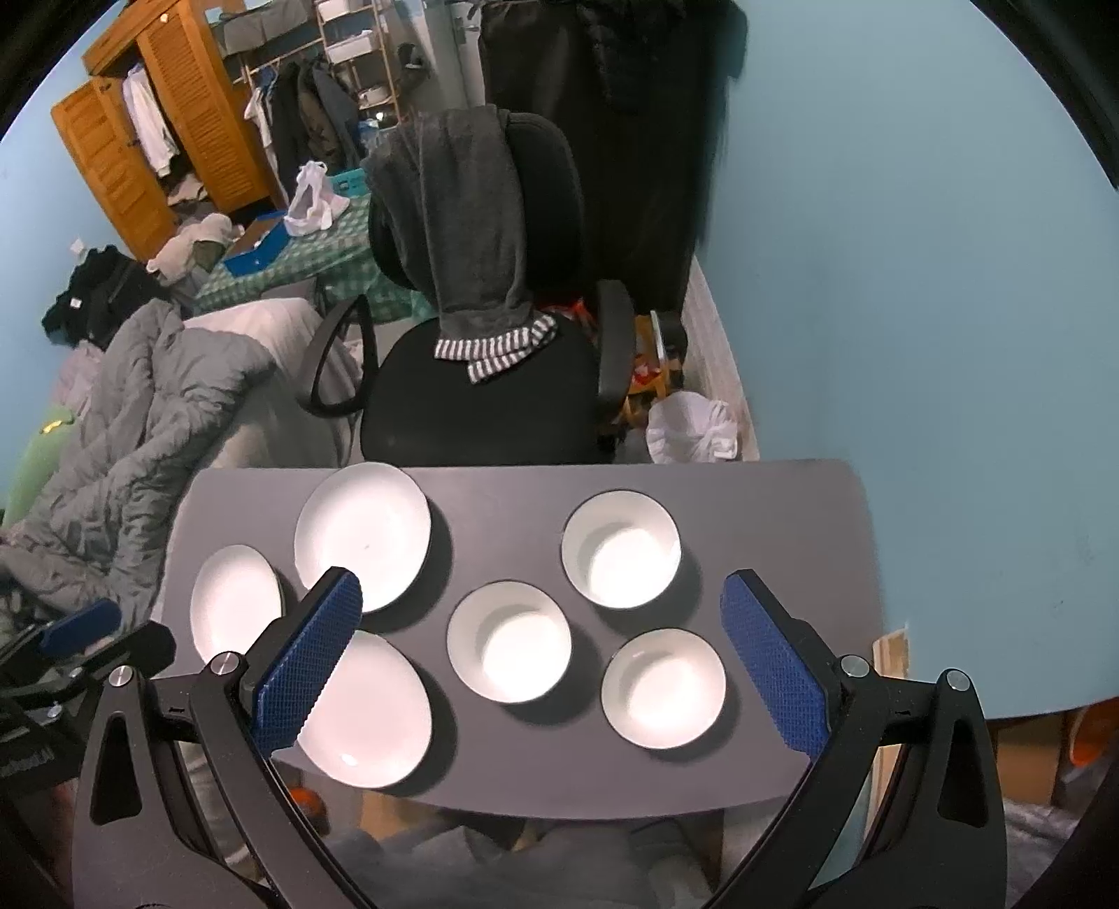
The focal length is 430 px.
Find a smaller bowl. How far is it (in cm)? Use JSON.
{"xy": [619, 550], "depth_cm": 42.5}
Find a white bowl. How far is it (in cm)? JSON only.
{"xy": [507, 635], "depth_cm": 39.2}
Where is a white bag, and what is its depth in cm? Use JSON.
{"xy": [316, 206], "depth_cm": 140.0}
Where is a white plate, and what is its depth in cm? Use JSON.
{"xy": [367, 730], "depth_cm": 34.9}
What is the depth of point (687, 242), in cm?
100.8
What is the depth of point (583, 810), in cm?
30.4
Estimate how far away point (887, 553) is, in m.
0.363
